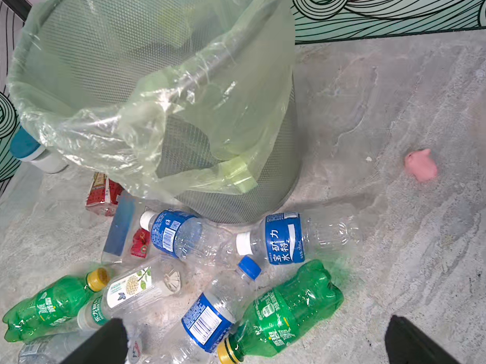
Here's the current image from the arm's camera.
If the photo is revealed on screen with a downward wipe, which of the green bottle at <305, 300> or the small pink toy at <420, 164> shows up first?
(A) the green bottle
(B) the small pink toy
(B)
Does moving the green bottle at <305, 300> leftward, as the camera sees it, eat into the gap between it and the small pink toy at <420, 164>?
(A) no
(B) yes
(A)
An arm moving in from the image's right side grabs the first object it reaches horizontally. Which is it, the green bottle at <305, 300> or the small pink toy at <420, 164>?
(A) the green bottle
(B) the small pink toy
(B)
